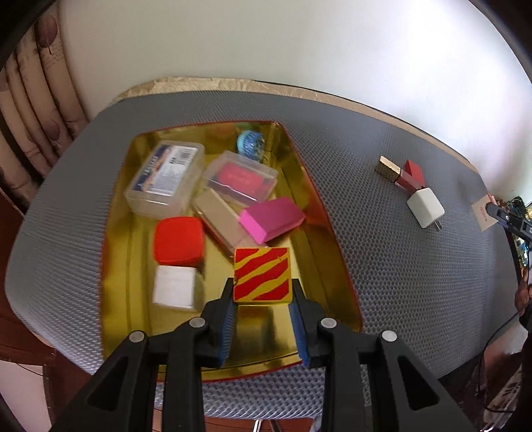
Suppose the red-and-yellow striped block at pixel 263,276 slid a tiny bit right within the picture. Would its on-screen distance from the red block at pixel 180,241 grow?
yes
Would rotating the camera to the left push the red block at pixel 180,241 further from the centre of view?
no
Reading the image from its left edge, does the red-and-yellow striped block at pixel 263,276 come later than the white block at pixel 175,289?
yes
Consider two claims. First: the blue roll is farther from the lens than the white block at pixel 175,289. Second: the white block at pixel 175,289 is farther from the lens than the blue roll. Which one is correct, the second claim or the first claim?
the first claim
Using only one horizontal arrow key, which one, right or left, walks a crosshair from the white block at pixel 175,289 onto the pink block at pixel 271,219?
right
